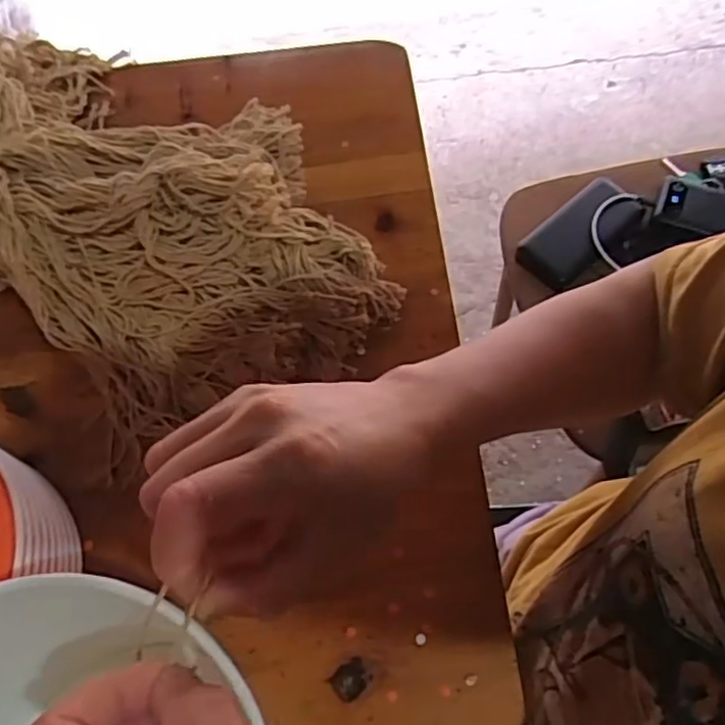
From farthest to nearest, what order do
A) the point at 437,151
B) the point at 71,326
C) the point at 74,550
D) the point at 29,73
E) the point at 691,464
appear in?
1. the point at 437,151
2. the point at 29,73
3. the point at 71,326
4. the point at 74,550
5. the point at 691,464

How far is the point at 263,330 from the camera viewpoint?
403 mm

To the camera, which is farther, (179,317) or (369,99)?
(369,99)

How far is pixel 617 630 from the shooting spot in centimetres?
29.4

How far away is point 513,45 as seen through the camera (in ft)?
4.965

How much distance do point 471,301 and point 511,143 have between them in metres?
0.380

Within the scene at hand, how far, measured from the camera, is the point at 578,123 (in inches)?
55.72

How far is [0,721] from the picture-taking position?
0.308 metres

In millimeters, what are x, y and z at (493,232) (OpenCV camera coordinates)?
(247, -245, 1285)

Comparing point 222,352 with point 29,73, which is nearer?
point 222,352

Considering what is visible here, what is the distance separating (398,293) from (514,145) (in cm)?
106.0

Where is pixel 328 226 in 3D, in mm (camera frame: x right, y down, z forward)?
(-22, -88, 440)

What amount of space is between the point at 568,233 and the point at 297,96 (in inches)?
15.60

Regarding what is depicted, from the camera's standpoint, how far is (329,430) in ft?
0.816

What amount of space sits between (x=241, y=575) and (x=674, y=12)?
172.5cm

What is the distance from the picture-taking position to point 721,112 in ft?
4.614

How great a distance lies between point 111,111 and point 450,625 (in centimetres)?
44.4

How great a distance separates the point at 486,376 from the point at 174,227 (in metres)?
0.206

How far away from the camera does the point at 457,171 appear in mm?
1363

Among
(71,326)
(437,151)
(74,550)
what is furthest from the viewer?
(437,151)

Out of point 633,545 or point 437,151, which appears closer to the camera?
point 633,545

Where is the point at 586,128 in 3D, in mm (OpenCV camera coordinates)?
(463, -484, 1406)

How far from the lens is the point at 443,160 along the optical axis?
1374mm
